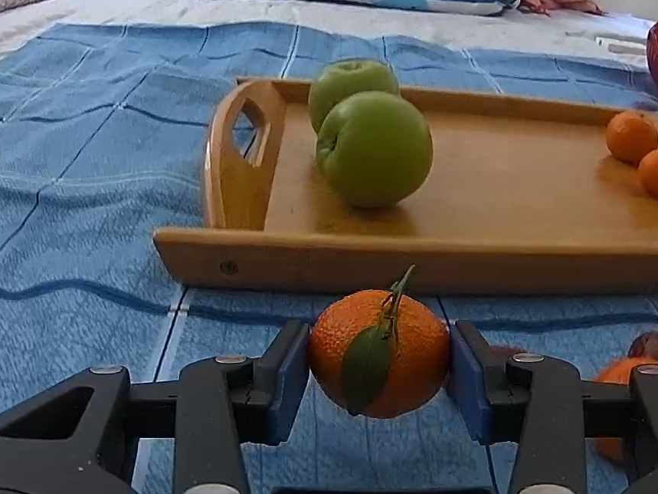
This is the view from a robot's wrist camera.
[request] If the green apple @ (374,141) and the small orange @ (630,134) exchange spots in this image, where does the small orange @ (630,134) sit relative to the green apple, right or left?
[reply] Left.
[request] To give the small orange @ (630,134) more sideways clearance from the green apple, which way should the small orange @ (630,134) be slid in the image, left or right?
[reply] Right.
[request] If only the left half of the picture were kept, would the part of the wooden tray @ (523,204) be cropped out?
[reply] Yes.
